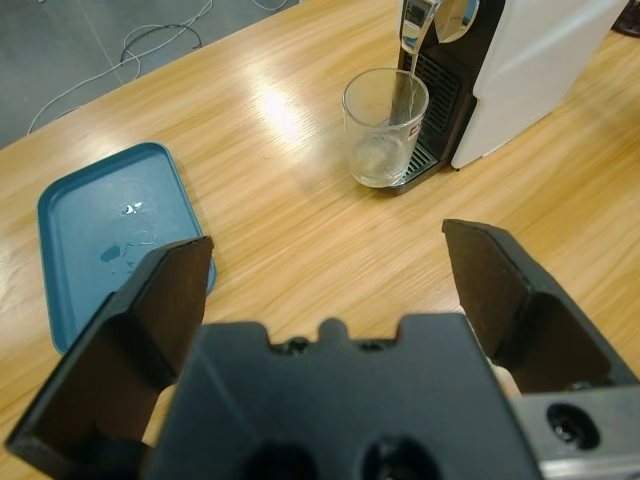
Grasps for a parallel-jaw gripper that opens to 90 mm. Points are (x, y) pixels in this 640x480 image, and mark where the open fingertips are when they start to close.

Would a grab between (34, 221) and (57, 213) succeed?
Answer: Yes

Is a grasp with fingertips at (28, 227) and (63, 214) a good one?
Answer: Yes

